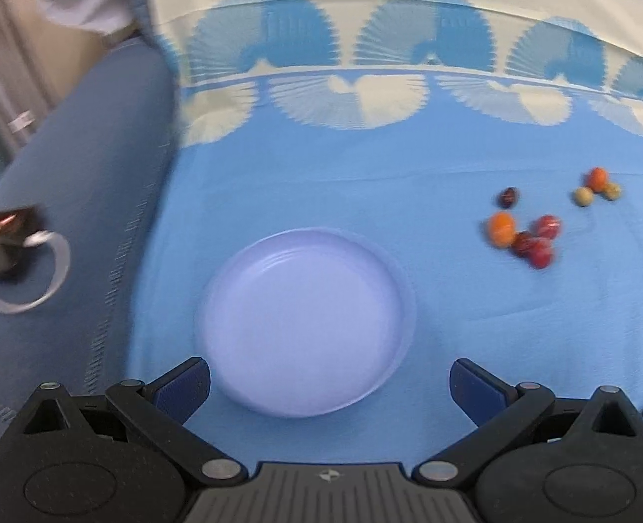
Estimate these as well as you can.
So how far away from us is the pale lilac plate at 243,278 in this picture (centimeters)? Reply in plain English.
The pale lilac plate at 243,278 sits 38.3 centimetres from the camera.
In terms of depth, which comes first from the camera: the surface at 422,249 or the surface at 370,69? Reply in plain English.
Looking at the surface at 422,249 and the surface at 370,69, the camera sits closer to the surface at 422,249.
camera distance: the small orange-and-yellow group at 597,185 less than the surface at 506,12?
Yep.
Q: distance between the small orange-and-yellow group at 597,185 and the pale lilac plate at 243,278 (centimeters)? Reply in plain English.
The 3D distance between the small orange-and-yellow group at 597,185 and the pale lilac plate at 243,278 comes to 49.6 centimetres.
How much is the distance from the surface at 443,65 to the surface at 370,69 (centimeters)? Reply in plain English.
The 3D distance between the surface at 443,65 and the surface at 370,69 comes to 14.1 centimetres.
